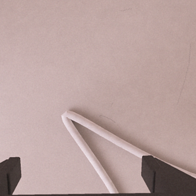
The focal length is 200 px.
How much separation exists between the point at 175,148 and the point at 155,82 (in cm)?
6.4

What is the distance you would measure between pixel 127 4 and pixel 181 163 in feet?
0.485

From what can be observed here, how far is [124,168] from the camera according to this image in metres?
0.181

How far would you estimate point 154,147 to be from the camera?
0.595 ft

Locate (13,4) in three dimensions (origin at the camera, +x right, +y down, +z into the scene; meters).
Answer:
(-0.067, -0.074, 0.150)

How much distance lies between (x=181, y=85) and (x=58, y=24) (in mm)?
116

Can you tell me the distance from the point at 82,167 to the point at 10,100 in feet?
0.286

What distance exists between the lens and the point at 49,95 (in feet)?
0.539

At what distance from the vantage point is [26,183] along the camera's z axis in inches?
6.85

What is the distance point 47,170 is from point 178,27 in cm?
16.7

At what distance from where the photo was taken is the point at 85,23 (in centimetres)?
15.9

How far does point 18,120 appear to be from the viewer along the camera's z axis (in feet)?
0.540

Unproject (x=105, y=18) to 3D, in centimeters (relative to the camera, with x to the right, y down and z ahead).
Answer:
(0.6, -6.4, 16.0)

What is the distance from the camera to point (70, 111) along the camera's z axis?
0.537 ft

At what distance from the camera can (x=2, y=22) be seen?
0.497 feet

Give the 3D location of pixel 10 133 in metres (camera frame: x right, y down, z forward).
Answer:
(-0.077, 0.031, 0.166)

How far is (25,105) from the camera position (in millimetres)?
163
